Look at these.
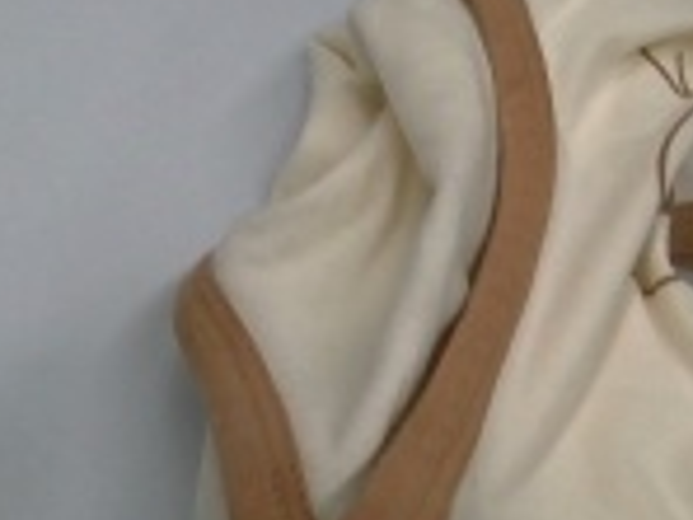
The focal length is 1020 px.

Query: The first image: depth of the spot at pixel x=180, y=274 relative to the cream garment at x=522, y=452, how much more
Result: roughly 0.036 m
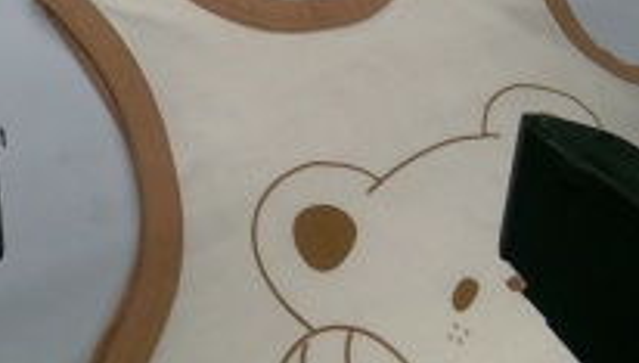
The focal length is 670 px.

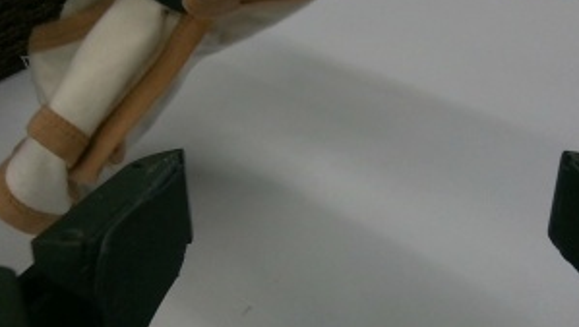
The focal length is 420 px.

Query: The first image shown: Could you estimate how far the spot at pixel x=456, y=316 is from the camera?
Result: roughly 0.168 m
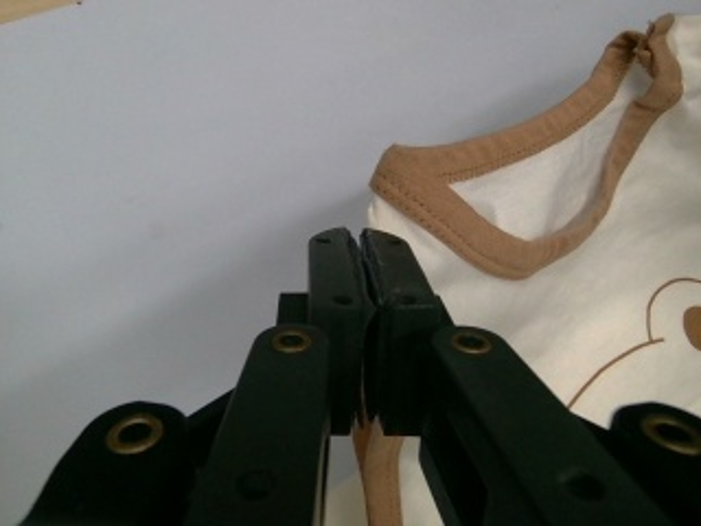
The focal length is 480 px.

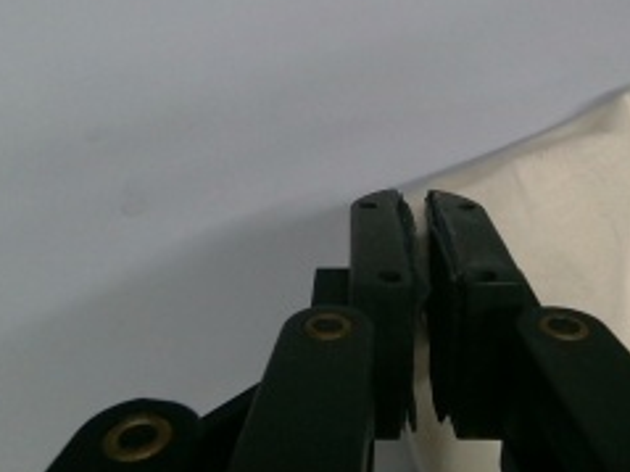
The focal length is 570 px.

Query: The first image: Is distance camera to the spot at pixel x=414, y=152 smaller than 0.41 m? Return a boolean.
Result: true
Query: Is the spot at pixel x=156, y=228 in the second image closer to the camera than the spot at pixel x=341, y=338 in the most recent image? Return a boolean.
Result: false
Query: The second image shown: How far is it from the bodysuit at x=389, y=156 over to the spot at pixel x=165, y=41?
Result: roughly 0.089 m
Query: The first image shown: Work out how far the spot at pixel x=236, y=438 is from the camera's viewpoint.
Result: roughly 0.152 m
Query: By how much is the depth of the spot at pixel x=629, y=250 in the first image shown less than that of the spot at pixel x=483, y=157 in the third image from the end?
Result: 0.055 m
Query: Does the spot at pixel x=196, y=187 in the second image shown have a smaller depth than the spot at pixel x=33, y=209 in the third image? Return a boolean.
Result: false
